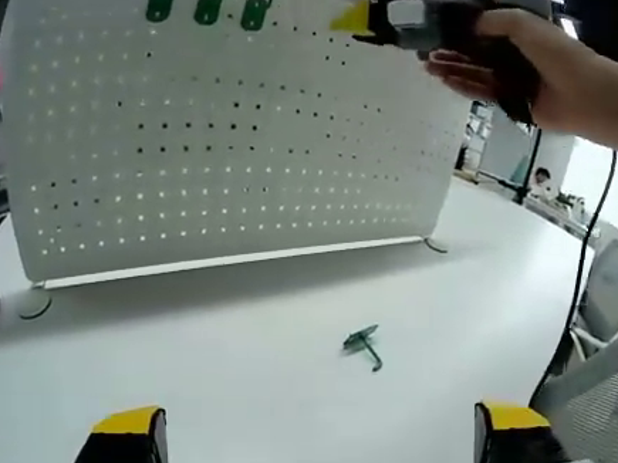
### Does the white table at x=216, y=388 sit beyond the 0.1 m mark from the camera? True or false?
True.

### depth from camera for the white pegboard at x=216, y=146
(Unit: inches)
12.5 in.

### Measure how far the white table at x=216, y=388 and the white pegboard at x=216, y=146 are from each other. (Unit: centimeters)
24.7 cm.

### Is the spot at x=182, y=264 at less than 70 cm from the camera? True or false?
True.

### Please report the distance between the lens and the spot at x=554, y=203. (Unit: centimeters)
258.1 cm.

